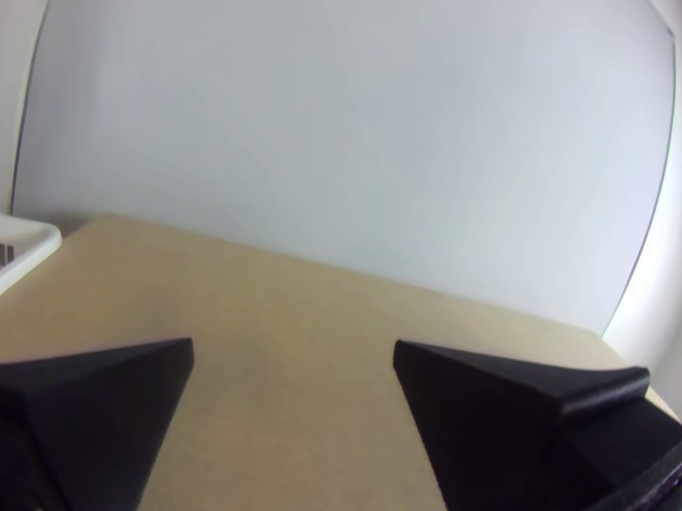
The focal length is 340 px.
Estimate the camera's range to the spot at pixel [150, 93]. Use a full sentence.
The distance between the lens and the spot at pixel [150, 93] is 20.8 inches.

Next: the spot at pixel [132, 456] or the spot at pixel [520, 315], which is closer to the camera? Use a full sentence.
Comparing how far the spot at pixel [132, 456] and the spot at pixel [520, 315] are from the camera, the nearer is the spot at pixel [132, 456].

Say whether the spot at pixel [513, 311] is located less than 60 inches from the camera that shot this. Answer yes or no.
Yes.

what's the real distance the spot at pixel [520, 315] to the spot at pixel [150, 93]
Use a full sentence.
The distance separating the spot at pixel [520, 315] and the spot at pixel [150, 93] is roughly 33.2 inches.

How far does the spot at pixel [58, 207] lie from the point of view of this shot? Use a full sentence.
In this image, the depth of the spot at pixel [58, 207] is roughly 22.6 inches.

